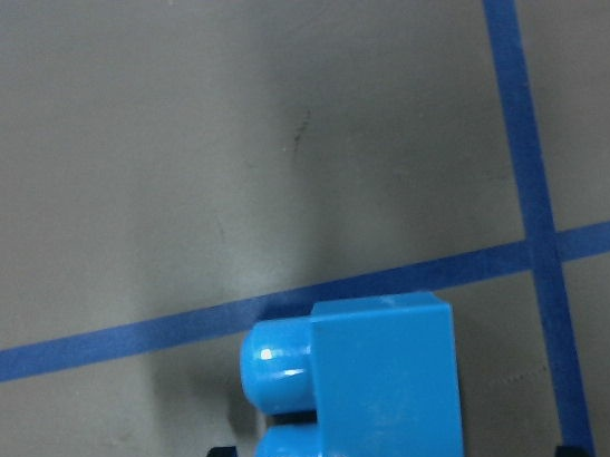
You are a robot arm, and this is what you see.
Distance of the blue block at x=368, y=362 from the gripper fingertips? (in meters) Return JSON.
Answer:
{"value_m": 0.043}
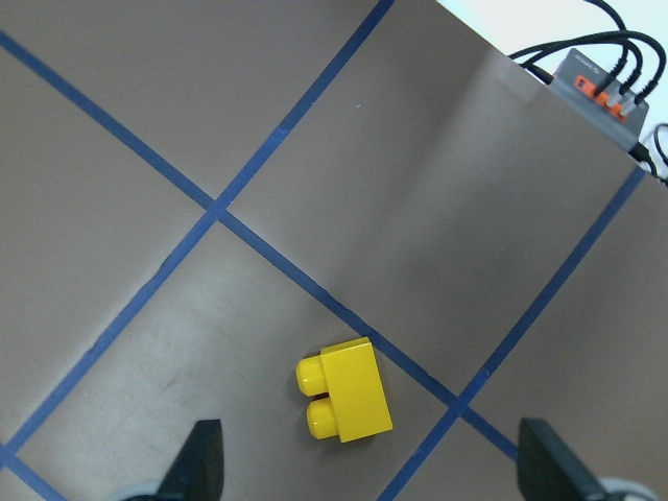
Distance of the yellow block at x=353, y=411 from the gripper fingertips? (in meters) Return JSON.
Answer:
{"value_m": 0.185}
